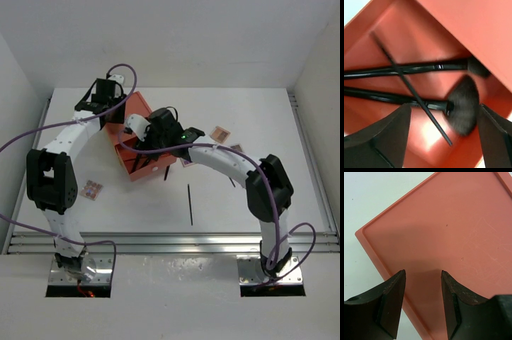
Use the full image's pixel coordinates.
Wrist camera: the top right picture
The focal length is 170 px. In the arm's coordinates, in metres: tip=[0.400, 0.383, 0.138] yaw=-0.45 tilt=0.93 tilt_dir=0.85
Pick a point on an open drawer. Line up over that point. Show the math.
Open drawer: pixel (408, 40)
Spot straight below the gripper: (425, 101)
Offset right in the picture ≈ -0.020 m
Offset up in the picture ≈ 0.075 m
Picture right, in the arm's axes = (cos(yaw), sin(yaw)) = (cos(-0.45), sin(-0.45)) = (0.900, -0.435)
Picture up, in the arm's axes = (-sin(yaw), cos(yaw)) = (0.435, 0.900)
Move = offset right × picture right + offset up × picture up = -0.020 × (0.900, -0.435) + 0.075 × (0.435, 0.900) = (0.015, 0.076) m
Goal = tip + move = (0.400, 0.383) + (0.015, 0.076) = (0.415, 0.459) m
Distance to move = √(0.015² + 0.076²) = 0.077 m
Lined up before the move (within 0.02 m)? 0.077 ≥ 0.02, so no
